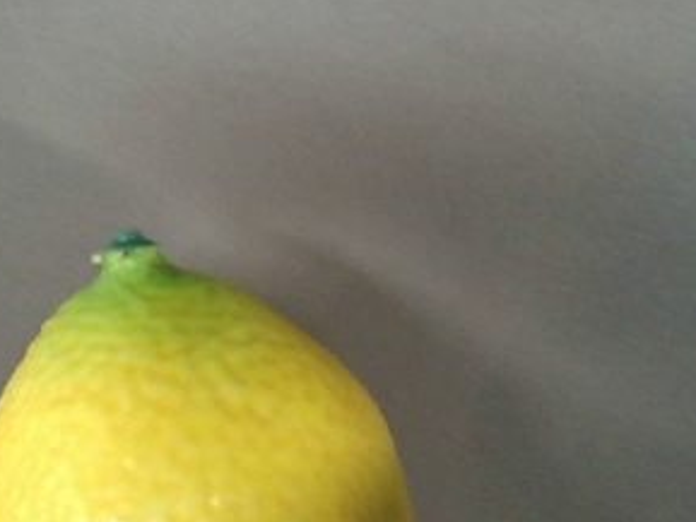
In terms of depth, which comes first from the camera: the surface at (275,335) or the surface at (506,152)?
the surface at (275,335)

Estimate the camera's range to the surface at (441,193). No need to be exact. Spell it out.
one hundred eighty-eight millimetres

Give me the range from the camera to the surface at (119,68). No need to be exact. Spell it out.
one hundred eighty-two millimetres

